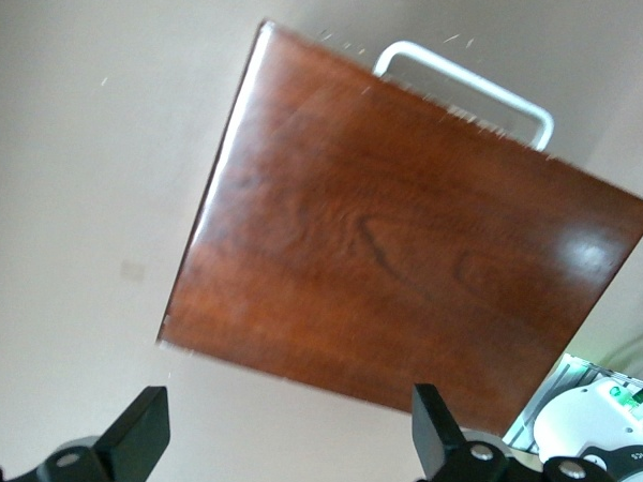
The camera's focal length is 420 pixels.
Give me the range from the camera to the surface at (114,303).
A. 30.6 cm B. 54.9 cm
B
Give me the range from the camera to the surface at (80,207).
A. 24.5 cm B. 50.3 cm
B
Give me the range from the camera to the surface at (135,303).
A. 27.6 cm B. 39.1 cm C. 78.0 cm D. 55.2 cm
D
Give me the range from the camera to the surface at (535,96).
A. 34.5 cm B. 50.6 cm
B
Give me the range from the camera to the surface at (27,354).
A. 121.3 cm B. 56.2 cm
B
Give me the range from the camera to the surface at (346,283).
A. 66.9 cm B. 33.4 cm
B
